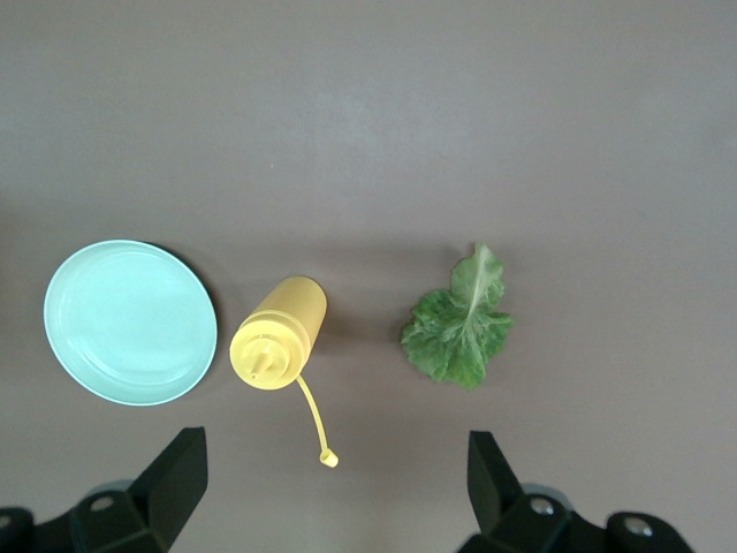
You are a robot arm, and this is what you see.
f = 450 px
What distance is the mint green plate at (130, 322) from the camera at? [cm] Answer in JSON. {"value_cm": 52.7}
Camera-to-yellow mustard bottle at (279, 334) range? [cm] Answer in JSON. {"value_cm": 36.0}
What's the depth to the green lettuce leaf at (461, 326)? [cm] Answer in JSON. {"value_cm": 50.8}
In three-dimensional space, how far apart are the green lettuce leaf at (461, 326) and the yellow mustard bottle at (279, 334)? [cm] Answer in JSON. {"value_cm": 23.1}
Find the distance between pixel (151, 346) and the camera. [cm] Answer in JSON. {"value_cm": 53.4}
What's the distance from my viewpoint to pixel (198, 509)? [cm] Answer in JSON. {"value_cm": 59.0}
Checking: how far is pixel (675, 330) from my camera right now? [cm] Answer in JSON. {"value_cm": 52.4}
